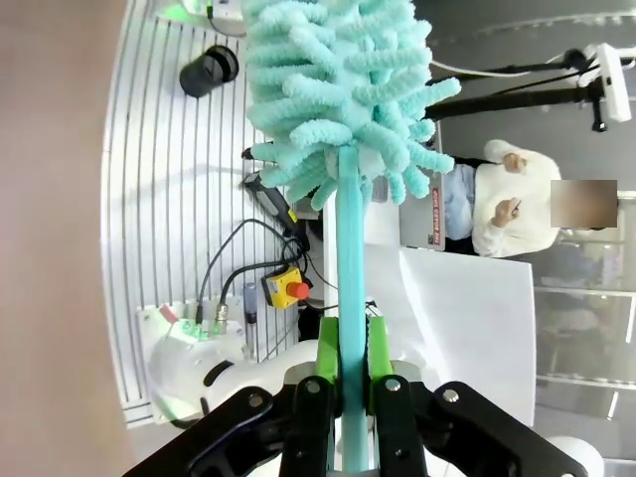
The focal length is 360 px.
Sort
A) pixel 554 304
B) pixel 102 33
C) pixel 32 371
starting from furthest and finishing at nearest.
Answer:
1. pixel 554 304
2. pixel 102 33
3. pixel 32 371

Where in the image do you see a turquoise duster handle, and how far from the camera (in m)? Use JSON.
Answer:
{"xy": [349, 339], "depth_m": 0.121}

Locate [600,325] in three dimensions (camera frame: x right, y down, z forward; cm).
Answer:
(193.4, 55.8, 189.3)

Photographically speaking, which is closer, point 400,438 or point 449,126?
point 400,438

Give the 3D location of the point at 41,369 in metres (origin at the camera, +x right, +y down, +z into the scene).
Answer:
(-0.370, 0.167, 0.359)

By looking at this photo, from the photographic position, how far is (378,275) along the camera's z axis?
732mm

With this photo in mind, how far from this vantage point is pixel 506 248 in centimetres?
155.5

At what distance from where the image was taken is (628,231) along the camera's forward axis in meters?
1.700

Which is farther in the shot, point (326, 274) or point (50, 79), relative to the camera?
point (326, 274)

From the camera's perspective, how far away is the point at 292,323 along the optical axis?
897 millimetres

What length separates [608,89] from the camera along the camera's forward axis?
0.789 feet

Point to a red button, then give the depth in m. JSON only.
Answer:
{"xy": [302, 291], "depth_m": 0.809}

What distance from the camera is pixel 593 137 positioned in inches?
66.77

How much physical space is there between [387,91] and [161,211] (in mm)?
622

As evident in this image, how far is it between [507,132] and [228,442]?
2.500 m

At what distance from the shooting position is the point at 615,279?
5.891 feet

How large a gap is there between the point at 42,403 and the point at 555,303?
2.702 metres

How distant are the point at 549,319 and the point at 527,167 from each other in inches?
54.23

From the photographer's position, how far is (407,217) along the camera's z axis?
40.01 inches
